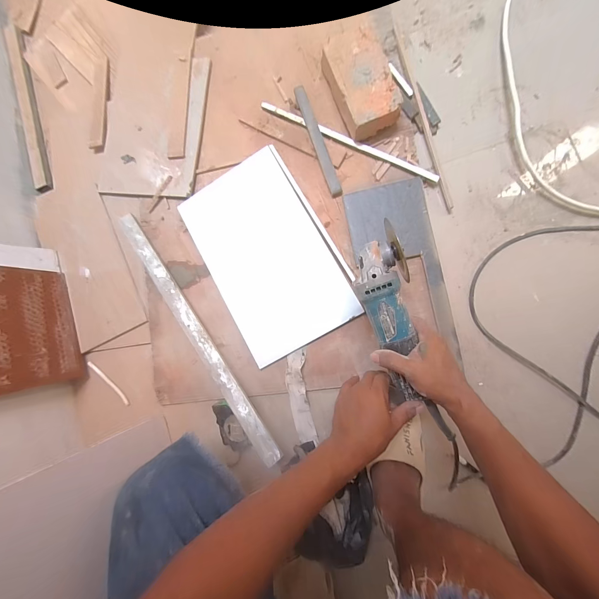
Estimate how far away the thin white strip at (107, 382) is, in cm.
64.0
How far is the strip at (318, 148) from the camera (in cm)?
57.3
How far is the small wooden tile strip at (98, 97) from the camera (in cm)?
68.7
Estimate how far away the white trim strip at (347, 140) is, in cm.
56.8
